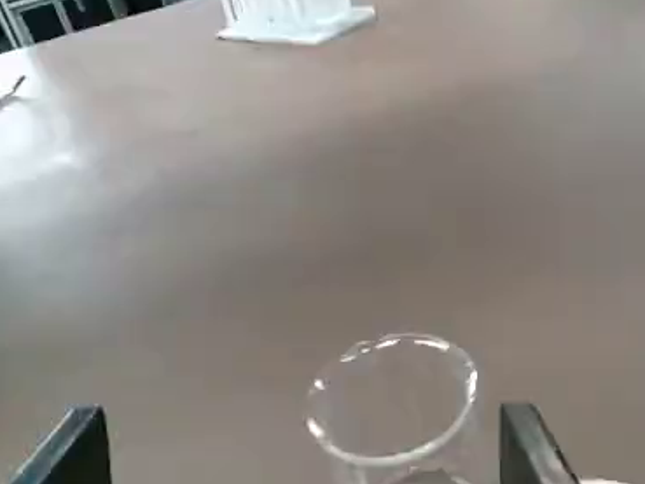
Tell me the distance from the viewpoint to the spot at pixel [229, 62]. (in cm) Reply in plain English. I'd estimate 79.8cm.
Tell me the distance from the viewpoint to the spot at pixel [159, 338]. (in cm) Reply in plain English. I'd estimate 35.6cm.
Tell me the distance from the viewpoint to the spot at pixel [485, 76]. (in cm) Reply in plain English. I'd estimate 55.0cm.
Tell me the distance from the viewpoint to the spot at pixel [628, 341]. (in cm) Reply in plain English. I'd estimate 26.8cm.
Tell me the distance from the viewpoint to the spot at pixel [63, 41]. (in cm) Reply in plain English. I'd estimate 123.9cm.
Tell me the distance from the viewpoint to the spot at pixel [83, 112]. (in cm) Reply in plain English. I'd estimate 77.1cm.
